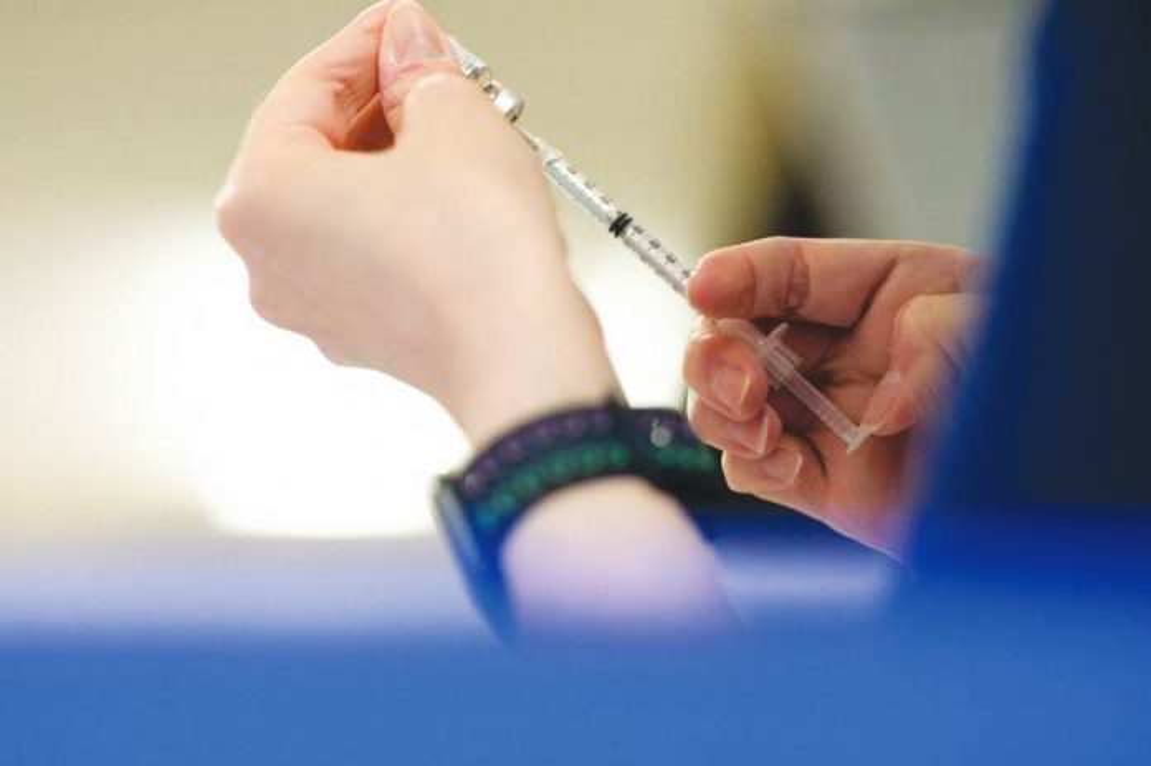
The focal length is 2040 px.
How far is the syringe from where the picture was taken? Use a full sentence.
The camera's distance to the syringe comes out to 517 mm.

Report the longest visible dimension of the syringe. Use a full sentence.
From one end to the other, the syringe is roughly 142 mm.

